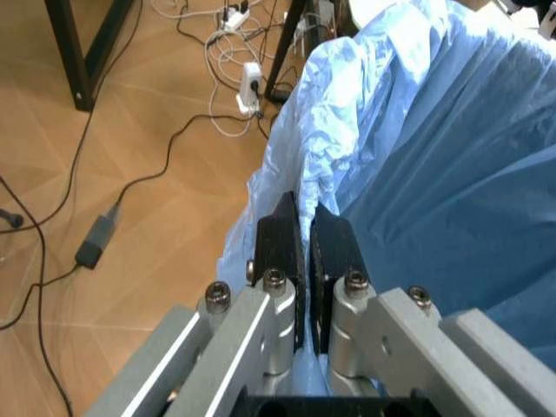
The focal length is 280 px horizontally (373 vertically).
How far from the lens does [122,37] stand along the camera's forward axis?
130.1 centimetres

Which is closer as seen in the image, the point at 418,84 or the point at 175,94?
the point at 418,84

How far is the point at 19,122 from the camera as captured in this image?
38.61 inches

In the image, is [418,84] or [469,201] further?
[469,201]

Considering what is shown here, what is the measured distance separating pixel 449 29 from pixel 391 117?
4.0 cm

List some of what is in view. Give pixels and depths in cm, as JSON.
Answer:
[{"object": "bin", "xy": [452, 174], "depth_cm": 18.7}]

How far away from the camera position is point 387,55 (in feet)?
0.409

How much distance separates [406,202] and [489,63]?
0.261 feet

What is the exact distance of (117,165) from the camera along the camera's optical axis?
3.295ft

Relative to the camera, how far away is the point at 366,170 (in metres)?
0.175

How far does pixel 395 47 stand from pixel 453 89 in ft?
0.184

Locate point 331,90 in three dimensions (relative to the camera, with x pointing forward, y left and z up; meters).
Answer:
(0.111, -0.021, 0.035)

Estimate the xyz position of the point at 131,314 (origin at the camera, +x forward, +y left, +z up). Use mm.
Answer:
(809, 423, -228)

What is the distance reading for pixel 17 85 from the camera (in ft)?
3.427

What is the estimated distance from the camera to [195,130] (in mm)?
1168

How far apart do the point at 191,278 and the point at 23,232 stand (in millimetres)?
503

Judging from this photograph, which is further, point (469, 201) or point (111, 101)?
point (111, 101)

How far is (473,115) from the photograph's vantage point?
16.5 cm
